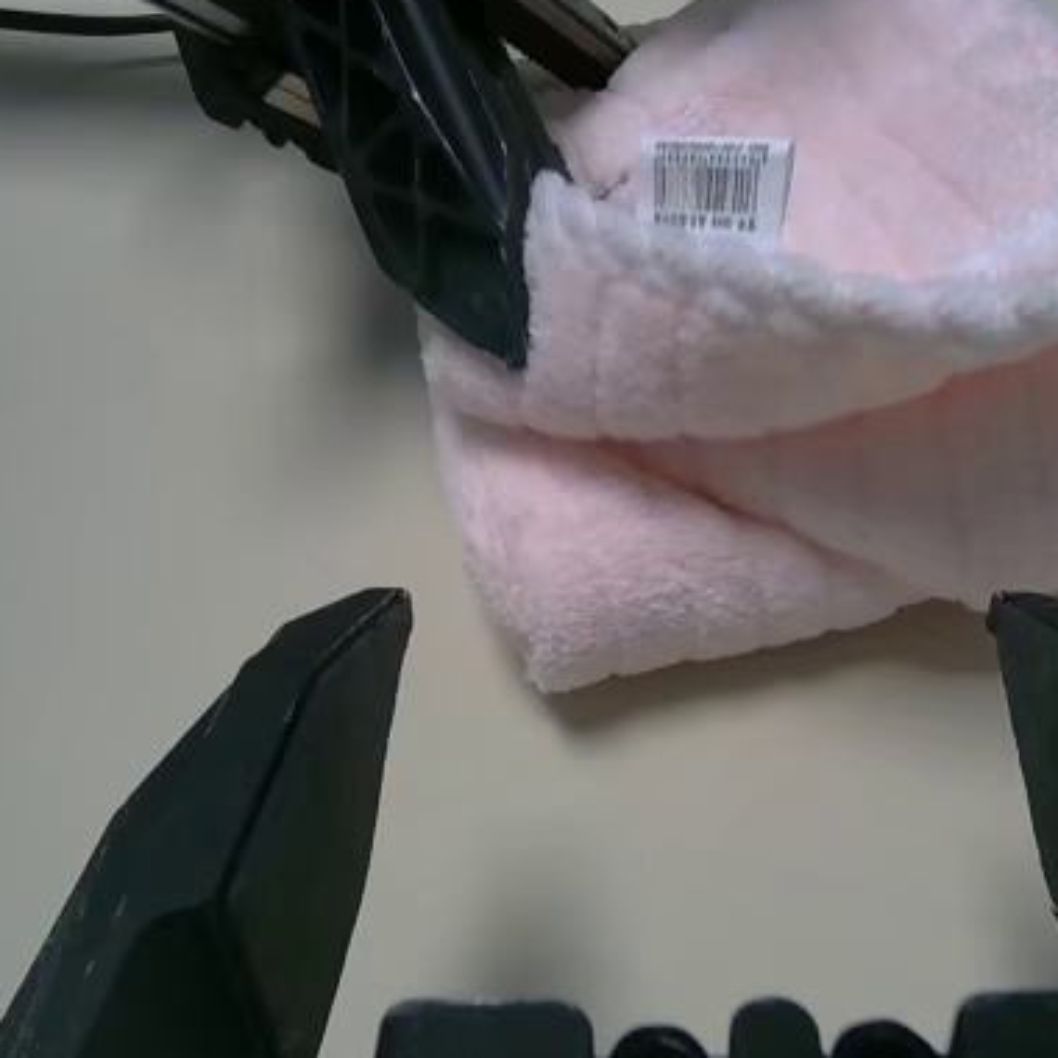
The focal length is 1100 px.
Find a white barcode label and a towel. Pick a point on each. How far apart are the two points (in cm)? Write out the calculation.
White barcode label: pixel (716, 176), depth ≈ 16.4 cm
Towel: pixel (875, 346), depth ≈ 13.9 cm
Difference across the image ≈ 3.4 cm
Depth difference = 16.4 − 13.9 = 2.5 cm
Total distance = √(difference across the image² + depth difference²) = √(3.4² + 2.5²) = 4.2 cm
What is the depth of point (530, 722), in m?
0.174
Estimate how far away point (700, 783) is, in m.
0.168
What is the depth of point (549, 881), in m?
0.158
